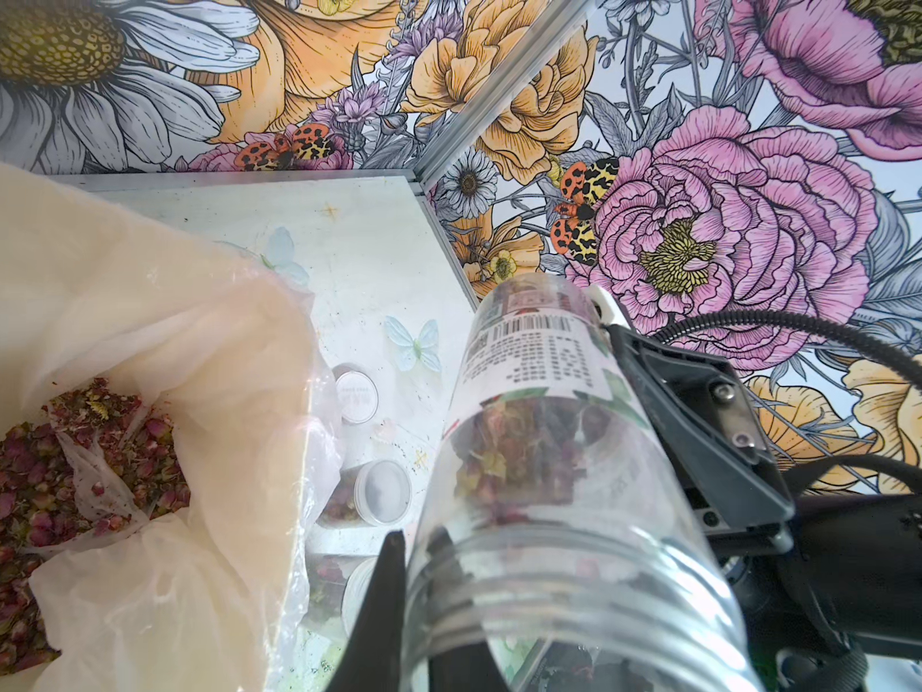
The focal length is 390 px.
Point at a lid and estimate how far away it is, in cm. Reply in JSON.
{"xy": [358, 395], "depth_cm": 50.4}
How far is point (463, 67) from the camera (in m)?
0.597
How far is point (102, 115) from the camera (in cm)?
38.6
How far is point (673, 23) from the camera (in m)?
0.504
